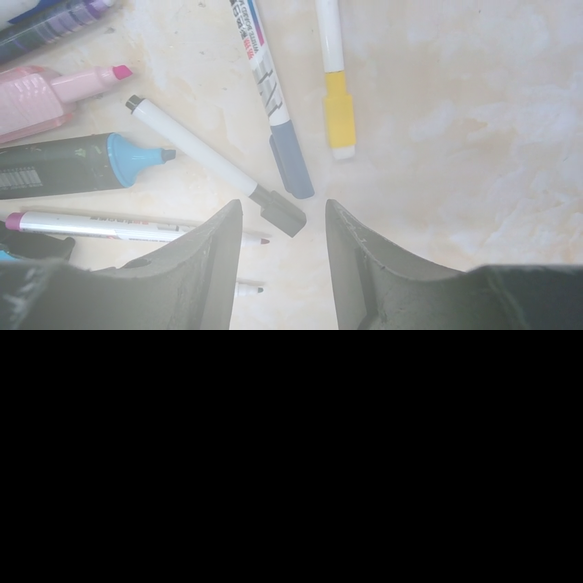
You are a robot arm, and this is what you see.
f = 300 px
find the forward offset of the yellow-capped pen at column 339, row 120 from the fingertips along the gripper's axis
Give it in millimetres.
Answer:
about 26 mm
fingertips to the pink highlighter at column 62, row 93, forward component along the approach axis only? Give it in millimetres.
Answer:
about 24 mm
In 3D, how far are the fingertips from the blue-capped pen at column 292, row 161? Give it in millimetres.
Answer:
about 23 mm
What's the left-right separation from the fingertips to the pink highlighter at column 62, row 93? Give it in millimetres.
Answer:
93 mm left
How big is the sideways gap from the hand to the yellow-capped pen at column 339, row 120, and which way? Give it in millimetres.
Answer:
26 mm right
